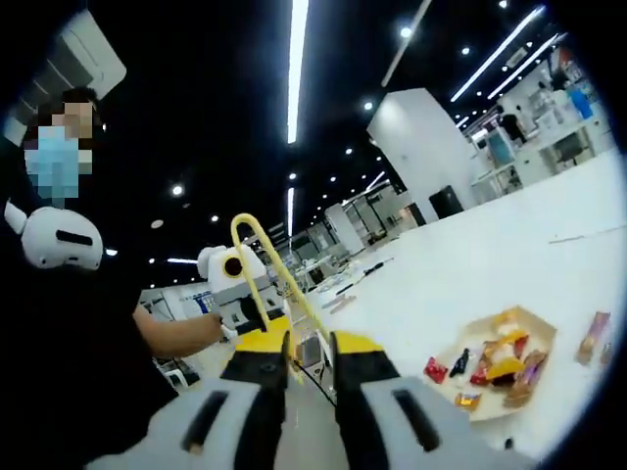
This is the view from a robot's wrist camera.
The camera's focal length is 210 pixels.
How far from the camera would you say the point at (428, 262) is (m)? 0.75 m
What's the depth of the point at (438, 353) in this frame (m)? 0.28 m
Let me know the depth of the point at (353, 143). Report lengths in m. 3.73 m
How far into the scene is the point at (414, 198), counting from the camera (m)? 3.19 m
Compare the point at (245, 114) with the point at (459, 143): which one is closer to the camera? The point at (245, 114)
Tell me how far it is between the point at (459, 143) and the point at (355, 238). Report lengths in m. 3.46 m
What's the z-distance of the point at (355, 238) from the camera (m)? 5.24 m
